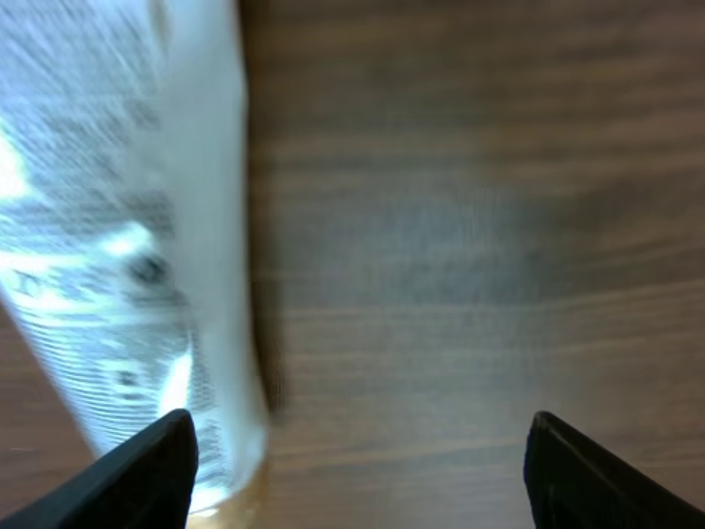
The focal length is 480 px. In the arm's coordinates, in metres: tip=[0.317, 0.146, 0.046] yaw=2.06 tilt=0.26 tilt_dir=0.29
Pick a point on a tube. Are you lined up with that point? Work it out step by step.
Tube: pixel (71, 100)
Going straight down, the gripper lands at: (368, 272)
Error right in the picture ≈ -0.054 m
Error up in the picture ≈ 0.056 m
Picture right, in the arm's axes = (cos(yaw), sin(yaw)) = (cos(2.06), sin(2.06)) = (-0.470, 0.883)
Picture up, in the arm's axes = (-sin(yaw), cos(yaw)) = (-0.883, -0.470)
Move = error right * picture right + error up * picture up = -0.054 * (-0.470, 0.883) + 0.056 * (-0.883, -0.470) = (-0.024, -0.074) m
New position = tip + move = (0.317, 0.146) + (-0.024, -0.074) = (0.293, 0.072) m
Length of the move = sqrt((-0.024)^2 + (-0.074)^2) = 0.078 m
Lined up (within 0.02 m)? 0.078 >= 0.02, so no
